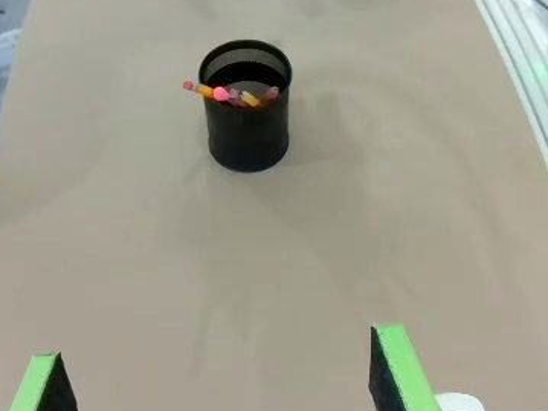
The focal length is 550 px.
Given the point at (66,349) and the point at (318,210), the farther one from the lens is the point at (318,210).
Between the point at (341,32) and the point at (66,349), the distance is 0.464 m.
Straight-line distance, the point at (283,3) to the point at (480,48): 0.251 m.
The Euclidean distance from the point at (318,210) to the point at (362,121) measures 0.117 m.
